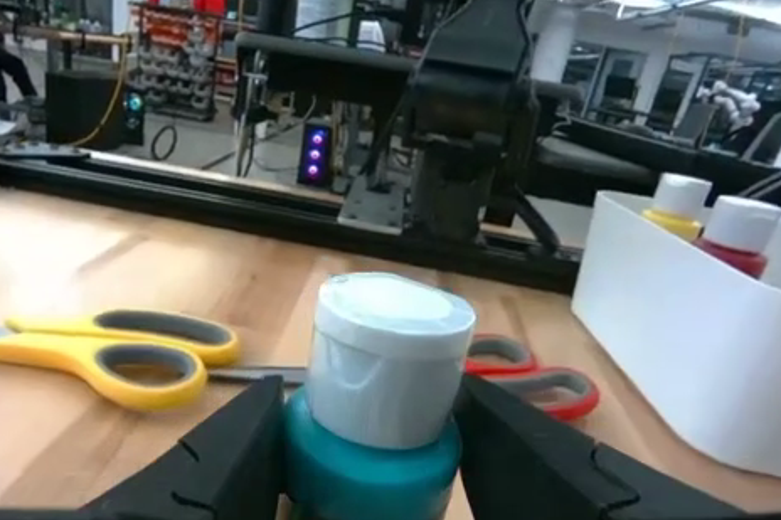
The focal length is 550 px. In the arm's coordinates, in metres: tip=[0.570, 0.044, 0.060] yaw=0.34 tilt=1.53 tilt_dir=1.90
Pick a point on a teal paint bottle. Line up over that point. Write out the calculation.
Teal paint bottle: at (372, 480)
Spot straight below the gripper: (373, 394)
Gap right in the image ~ -0.003 m
Gap up in the image ~ -0.026 m
Image right, in the arm's axes = (cos(yaw), sin(yaw)) = (cos(0.34), sin(0.34)) = (0.943, 0.333)
Image up, in the arm's axes = (-sin(yaw), cos(yaw)) = (-0.333, 0.943)
Move = gap right * image right + gap up * image up = -0.003 * (0.943, 0.333) + (-0.026) * (-0.333, 0.943) = (0.006, -0.026) m
New position = tip + move = (0.570, 0.044) + (0.006, -0.026) = (0.576, 0.018) m
Length of the move = sqrt(0.006**2 + (-0.026)**2) = 0.027 m
Lined up to begin with (within 0.02 m)? 0.027 >= 0.02, so no
